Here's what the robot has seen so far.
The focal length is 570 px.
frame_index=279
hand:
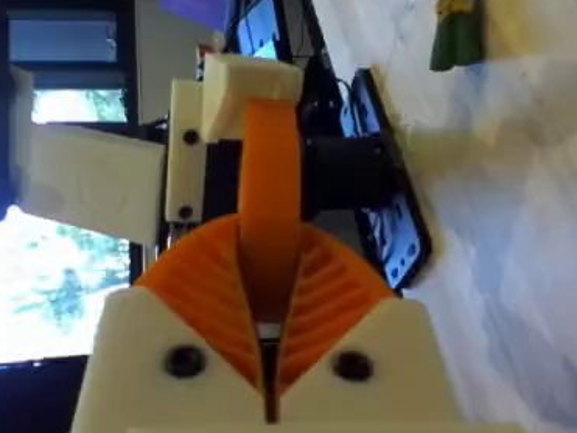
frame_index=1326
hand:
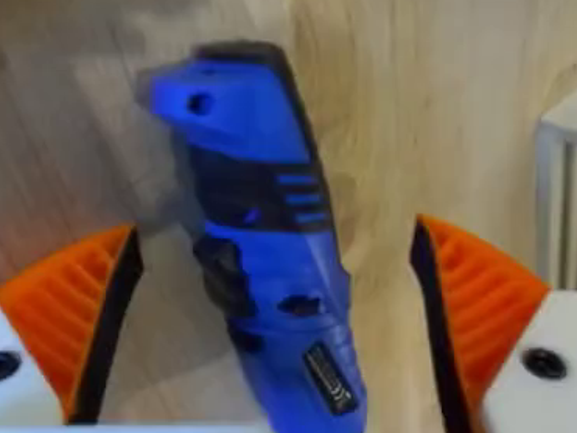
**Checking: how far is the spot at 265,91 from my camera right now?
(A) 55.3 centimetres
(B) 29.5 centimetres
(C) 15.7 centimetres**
(C)

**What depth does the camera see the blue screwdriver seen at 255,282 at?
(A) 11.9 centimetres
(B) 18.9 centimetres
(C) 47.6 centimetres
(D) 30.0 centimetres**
(B)

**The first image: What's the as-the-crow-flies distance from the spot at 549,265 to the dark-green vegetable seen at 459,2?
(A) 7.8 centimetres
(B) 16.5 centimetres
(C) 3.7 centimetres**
(B)

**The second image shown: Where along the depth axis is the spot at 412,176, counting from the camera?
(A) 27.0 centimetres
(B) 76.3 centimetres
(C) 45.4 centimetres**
(A)

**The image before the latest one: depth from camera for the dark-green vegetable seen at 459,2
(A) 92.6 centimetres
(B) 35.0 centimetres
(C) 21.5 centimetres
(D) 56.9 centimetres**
(B)

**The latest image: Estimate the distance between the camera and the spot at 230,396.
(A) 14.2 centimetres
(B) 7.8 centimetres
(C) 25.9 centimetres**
(C)

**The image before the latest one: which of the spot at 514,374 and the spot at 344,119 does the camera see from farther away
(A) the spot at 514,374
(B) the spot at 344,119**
(B)

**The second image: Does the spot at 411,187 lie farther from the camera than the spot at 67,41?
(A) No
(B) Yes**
(B)

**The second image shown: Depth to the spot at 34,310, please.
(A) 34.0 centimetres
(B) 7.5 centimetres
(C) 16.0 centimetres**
(C)

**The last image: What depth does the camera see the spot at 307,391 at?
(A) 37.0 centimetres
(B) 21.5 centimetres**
(B)

